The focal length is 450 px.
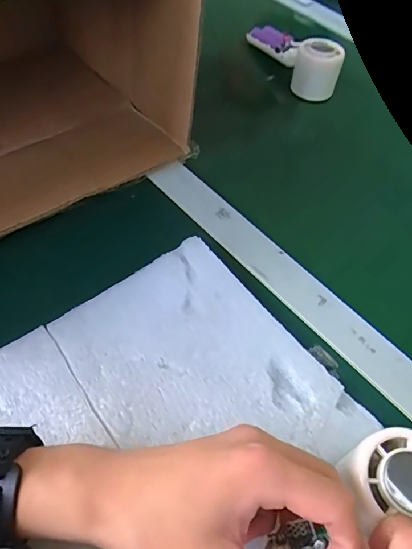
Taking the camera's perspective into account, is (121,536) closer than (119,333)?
Yes

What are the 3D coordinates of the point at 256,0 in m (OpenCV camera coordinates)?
(0.080, -0.431, 0.698)

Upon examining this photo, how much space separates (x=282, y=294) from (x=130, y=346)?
0.465ft

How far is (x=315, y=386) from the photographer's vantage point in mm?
314

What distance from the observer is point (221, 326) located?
0.335 meters

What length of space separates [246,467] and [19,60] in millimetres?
548

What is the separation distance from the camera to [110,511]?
0.196m

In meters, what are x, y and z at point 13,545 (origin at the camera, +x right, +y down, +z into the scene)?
(-0.090, 0.128, 0.210)

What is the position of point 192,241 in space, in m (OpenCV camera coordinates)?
(-0.011, -0.027, 0.371)

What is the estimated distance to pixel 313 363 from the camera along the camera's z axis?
1.059ft

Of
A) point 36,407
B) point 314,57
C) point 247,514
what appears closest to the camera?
point 247,514

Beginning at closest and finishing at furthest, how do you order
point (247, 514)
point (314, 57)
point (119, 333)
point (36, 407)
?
point (247, 514)
point (36, 407)
point (119, 333)
point (314, 57)

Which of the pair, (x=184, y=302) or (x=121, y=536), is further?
(x=184, y=302)

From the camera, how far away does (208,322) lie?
0.337 metres

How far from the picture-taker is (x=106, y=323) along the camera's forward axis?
32.9 centimetres

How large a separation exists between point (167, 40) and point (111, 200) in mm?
155

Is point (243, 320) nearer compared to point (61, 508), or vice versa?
point (61, 508)

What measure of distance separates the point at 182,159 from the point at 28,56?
26.5 centimetres

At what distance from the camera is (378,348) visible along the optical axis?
13.67 inches

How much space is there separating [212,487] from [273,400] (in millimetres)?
121

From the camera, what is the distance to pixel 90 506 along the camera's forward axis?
197 mm

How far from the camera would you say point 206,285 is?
0.353 metres

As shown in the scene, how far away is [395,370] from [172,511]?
220 millimetres
